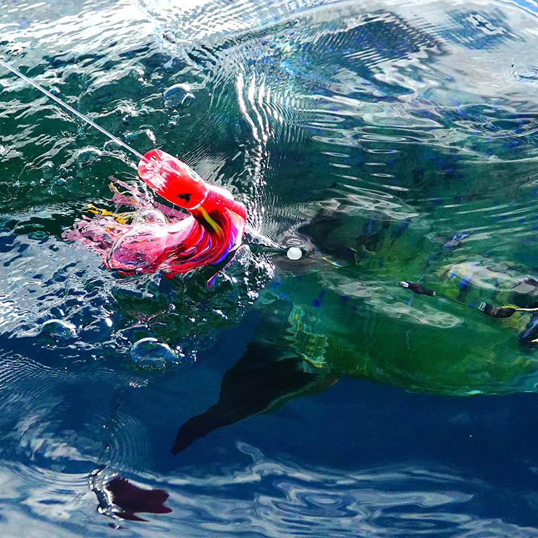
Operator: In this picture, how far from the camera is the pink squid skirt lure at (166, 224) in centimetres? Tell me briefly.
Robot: 97.9 centimeters.
